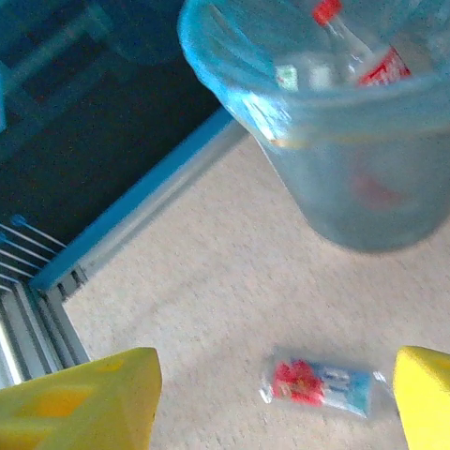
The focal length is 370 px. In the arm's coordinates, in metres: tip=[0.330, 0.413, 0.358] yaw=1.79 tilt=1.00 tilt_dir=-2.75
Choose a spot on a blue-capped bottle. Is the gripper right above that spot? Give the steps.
Blue-capped bottle: at (325, 385)
Going straight down, the gripper lands at: (362, 419)
Error right in the picture: about -0.029 m
Error up in the picture: about 0.027 m
Picture right, in the arm's axes = (cos(yaw), sin(yaw)) = (cos(1.79), sin(1.79)) = (-0.217, 0.976)
Picture up, in the arm's axes = (-sin(yaw), cos(yaw)) = (-0.976, -0.217)
Move = error right * picture right + error up * picture up = -0.029 * (-0.217, 0.976) + 0.027 * (-0.976, -0.217) = (-0.020, -0.034) m
New position = tip + move = (0.330, 0.413) + (-0.020, -0.034) = (0.310, 0.379) m
Distance to move = sqrt((-0.020)^2 + (-0.034)^2) = 0.039 m
Lined up (within 0.02 m)? 0.039 >= 0.02, so no
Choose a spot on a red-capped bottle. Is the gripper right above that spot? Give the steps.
Red-capped bottle: at (357, 52)
Going straight down, the gripper lands at: (362, 419)
Error right in the picture: about 0.050 m
Error up in the picture: about 0.362 m
Picture right, in the arm's axes = (cos(yaw), sin(yaw)) = (cos(1.79), sin(1.79)) = (-0.217, 0.976)
Picture up, in the arm's axes = (-sin(yaw), cos(yaw)) = (-0.976, -0.217)
Move = error right * picture right + error up * picture up = 0.050 * (-0.217, 0.976) + 0.362 * (-0.976, -0.217) = (-0.364, -0.030) m
New position = tip + move = (0.330, 0.413) + (-0.364, -0.030) = (-0.034, 0.383) m
Distance to move = sqrt((-0.364)^2 + (-0.030)^2) = 0.365 m
Lined up (within 0.02 m)? 0.365 >= 0.02, so no
